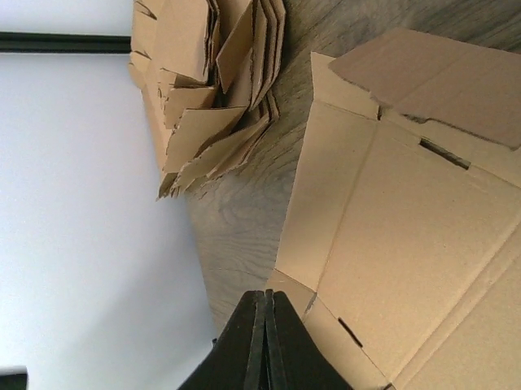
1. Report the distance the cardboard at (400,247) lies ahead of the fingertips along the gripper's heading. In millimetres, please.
Estimated 103 mm.
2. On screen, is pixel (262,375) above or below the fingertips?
In the picture, pixel (262,375) is below the fingertips.
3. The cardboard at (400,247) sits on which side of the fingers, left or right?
Looks like right.
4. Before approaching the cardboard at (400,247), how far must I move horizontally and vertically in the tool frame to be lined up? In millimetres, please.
Go 90 mm right and 48 mm down.
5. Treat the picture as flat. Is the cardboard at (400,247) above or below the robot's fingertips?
In the picture, the cardboard at (400,247) is above the robot's fingertips.
